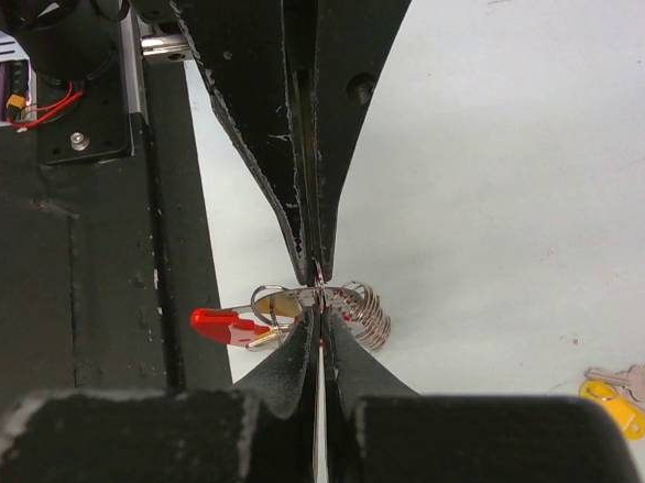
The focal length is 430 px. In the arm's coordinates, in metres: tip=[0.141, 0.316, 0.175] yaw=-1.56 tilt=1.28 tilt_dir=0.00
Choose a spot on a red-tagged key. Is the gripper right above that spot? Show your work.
Red-tagged key: at (221, 325)
Spot straight below the gripper: (315, 380)
Gap right in the picture ~ -0.044 m
Gap up in the picture ~ 0.009 m
Picture right, in the arm's axes = (cos(yaw), sin(yaw)) = (cos(-1.56), sin(-1.56)) = (0.011, -1.000)
Picture up, in the arm's axes = (-sin(yaw), cos(yaw)) = (1.000, 0.011)
Move = gap right * picture right + gap up * picture up = -0.044 * (0.011, -1.000) + 0.009 * (1.000, 0.011) = (0.009, 0.044) m
Goal = tip + move = (0.141, 0.316) + (0.009, 0.044) = (0.150, 0.360) m
Length of the move = sqrt(0.009**2 + 0.044**2) = 0.045 m
Lined up (within 0.02 m)? 0.045 >= 0.02, so no
